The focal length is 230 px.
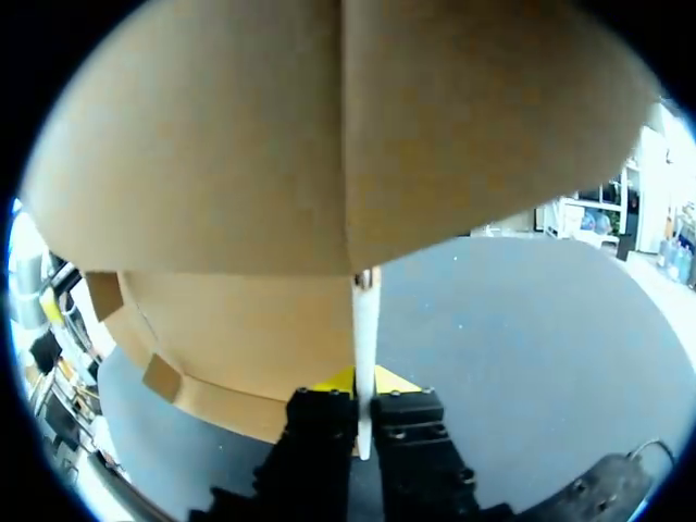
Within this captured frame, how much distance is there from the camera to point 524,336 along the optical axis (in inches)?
7.98

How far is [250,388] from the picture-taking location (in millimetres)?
155

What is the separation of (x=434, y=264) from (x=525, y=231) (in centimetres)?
306.6

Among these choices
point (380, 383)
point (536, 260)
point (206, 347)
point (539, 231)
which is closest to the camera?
point (380, 383)

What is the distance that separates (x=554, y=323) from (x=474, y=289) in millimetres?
132

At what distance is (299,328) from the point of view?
115 millimetres

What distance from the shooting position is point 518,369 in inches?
6.70

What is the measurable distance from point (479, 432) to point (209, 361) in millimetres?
222

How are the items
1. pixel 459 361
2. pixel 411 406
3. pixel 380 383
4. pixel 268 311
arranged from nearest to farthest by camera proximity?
1. pixel 411 406
2. pixel 380 383
3. pixel 268 311
4. pixel 459 361

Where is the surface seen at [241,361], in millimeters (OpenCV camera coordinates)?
(-87, 58, 138)

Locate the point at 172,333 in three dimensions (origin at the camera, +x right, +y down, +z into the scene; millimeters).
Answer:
(-161, 45, 137)

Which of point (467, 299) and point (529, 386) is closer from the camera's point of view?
point (529, 386)

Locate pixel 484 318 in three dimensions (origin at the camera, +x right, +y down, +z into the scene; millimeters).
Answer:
(147, 47, 249)

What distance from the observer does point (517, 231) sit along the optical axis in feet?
8.399

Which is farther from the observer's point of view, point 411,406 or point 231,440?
point 231,440

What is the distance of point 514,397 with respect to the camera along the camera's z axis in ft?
0.477

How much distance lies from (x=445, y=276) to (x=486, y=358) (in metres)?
0.186

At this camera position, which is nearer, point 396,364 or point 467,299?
point 396,364

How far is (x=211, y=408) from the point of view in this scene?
0.147m

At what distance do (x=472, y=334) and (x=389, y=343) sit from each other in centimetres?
9.5

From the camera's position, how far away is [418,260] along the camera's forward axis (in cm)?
44.2

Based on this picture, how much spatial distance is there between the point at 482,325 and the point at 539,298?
113mm

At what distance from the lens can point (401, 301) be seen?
31.9 centimetres
